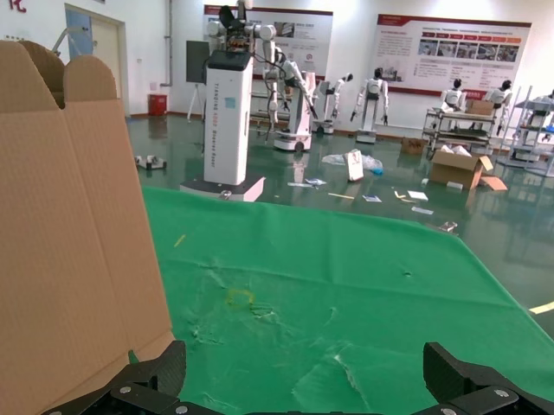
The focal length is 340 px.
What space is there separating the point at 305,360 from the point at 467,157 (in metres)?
4.449

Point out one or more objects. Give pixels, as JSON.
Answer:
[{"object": "raised lid", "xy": [70, 225]}]

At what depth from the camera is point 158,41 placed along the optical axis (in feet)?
19.860

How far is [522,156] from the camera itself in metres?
5.171

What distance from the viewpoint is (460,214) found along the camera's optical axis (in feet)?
10.592

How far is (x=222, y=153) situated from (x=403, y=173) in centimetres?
302.1

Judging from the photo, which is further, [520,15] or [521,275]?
[520,15]

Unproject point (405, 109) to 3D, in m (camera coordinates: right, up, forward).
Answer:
(2.284, 1.810, 6.090)

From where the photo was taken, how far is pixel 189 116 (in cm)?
641.1

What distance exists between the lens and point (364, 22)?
19.030 ft

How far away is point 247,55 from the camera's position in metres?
2.343

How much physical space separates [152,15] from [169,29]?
35.4cm

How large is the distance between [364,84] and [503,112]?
226.3cm

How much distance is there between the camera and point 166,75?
6328mm

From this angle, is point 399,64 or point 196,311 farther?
point 399,64

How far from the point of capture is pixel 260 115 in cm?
605.6

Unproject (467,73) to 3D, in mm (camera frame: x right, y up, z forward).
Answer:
(3168, 2278, 5627)

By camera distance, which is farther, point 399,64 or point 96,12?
point 399,64
